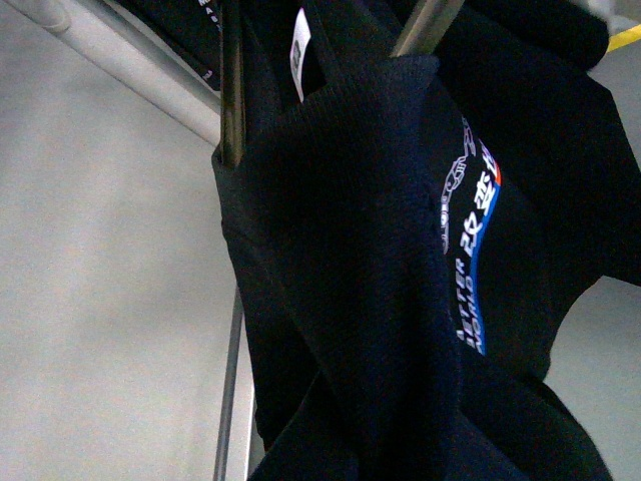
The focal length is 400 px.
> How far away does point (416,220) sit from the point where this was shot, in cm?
6.6 centimeters
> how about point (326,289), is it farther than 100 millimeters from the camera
no
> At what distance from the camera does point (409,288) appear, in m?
0.067 meters
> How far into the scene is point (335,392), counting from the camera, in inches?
2.6 inches
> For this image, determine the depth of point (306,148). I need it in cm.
6.9 centimeters
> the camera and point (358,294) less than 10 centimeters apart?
yes
